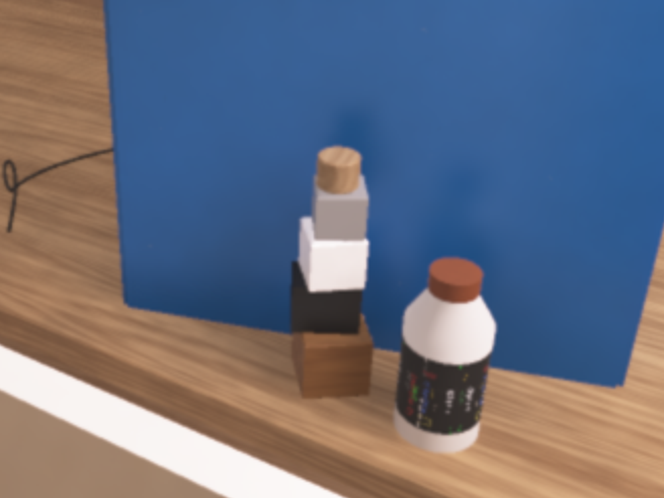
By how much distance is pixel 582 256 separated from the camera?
2.116 feet

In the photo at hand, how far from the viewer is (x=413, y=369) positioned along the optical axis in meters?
0.602

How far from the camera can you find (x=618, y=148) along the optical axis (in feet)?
1.981

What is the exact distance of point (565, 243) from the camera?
642 millimetres

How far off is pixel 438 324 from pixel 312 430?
4.55 inches

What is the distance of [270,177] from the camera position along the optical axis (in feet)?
2.137

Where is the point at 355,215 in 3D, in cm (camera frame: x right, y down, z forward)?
(1.3, -2.1, 59.8)

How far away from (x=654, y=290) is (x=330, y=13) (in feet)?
1.219

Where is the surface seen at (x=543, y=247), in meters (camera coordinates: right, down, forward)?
(0.132, -0.002, 0.646)

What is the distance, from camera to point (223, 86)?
62.2 centimetres

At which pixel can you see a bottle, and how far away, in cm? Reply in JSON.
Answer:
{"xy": [444, 359], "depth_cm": 58.7}

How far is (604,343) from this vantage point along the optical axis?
67.6 cm

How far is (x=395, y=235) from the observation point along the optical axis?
659 mm

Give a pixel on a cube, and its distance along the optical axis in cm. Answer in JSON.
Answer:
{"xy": [339, 215], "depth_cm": 59.7}
